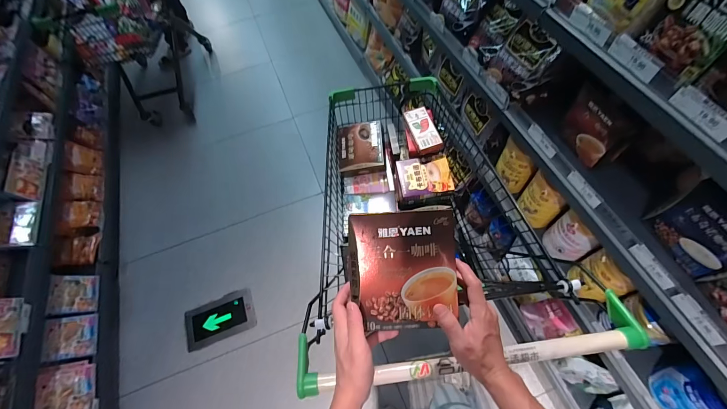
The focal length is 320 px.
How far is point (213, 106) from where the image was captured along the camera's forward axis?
221.3 centimetres

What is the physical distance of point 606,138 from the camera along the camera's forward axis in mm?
768

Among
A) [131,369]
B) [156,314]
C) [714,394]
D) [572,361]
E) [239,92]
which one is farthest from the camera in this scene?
[239,92]

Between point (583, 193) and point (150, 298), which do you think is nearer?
point (583, 193)

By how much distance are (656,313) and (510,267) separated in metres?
0.490

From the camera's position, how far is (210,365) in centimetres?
140.7

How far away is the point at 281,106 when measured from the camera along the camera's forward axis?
7.072 feet

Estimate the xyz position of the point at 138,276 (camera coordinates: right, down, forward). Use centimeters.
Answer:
(-113.7, 36.3, 162.9)

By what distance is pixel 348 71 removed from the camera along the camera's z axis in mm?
2282

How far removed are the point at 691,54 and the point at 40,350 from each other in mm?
2054

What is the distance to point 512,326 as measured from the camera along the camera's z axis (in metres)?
1.302

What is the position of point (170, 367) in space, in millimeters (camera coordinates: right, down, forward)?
(-838, 707, 1396)

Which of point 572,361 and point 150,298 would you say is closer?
point 572,361

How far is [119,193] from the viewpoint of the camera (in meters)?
1.878

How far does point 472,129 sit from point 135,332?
1732mm

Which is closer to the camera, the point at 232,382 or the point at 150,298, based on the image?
the point at 232,382

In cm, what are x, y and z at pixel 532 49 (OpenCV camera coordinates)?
(46.7, -42.9, 89.1)

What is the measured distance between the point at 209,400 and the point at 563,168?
158.3 centimetres

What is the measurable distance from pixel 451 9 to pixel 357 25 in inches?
47.46

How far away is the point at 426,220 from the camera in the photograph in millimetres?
468

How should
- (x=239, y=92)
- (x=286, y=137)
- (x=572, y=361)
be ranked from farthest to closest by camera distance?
1. (x=239, y=92)
2. (x=286, y=137)
3. (x=572, y=361)

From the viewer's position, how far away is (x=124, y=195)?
1851mm

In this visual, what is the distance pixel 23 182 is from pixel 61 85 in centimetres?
84.7
